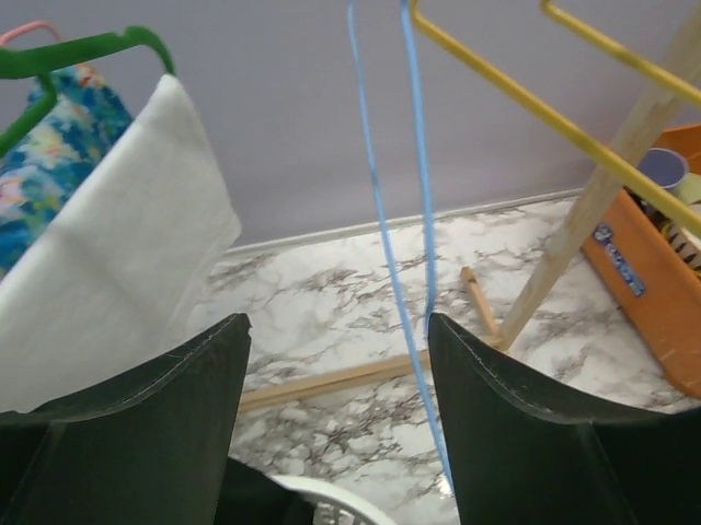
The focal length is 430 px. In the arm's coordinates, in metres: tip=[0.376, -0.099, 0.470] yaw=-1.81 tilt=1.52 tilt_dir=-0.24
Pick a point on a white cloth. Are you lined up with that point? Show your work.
White cloth: pixel (121, 273)
Where the gripper would land, going straight down: (345, 510)
Gap right in the picture: about -0.159 m
Gap up in the picture: about 0.106 m
Picture right, in the arm's axes = (cos(yaw), sin(yaw)) = (cos(-1.81), sin(-1.81)) = (-0.237, -0.972)
Picture up, in the arm's axes = (-sin(yaw), cos(yaw)) = (0.972, -0.237)
Move = gap right * picture right + gap up * picture up = -0.159 * (-0.237, -0.972) + 0.106 * (0.972, -0.237) = (0.141, 0.129) m
Goal = tip + move = (0.376, -0.099) + (0.141, 0.129) = (0.517, 0.030) m
Length of the move = sqrt(0.141^2 + 0.129^2) = 0.191 m
Lined up (within 0.02 m)? 0.191 >= 0.02, so no
